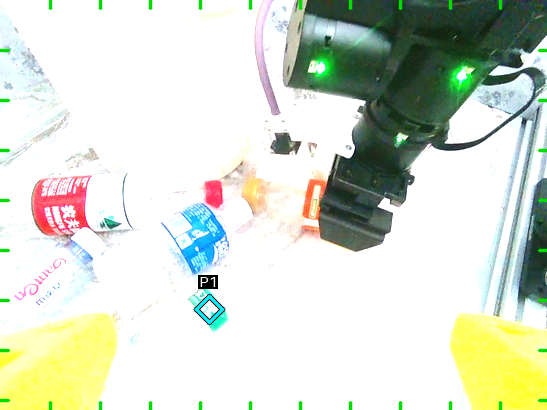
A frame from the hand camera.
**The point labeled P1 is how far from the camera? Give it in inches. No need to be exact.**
12 inches

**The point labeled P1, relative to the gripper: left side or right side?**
left

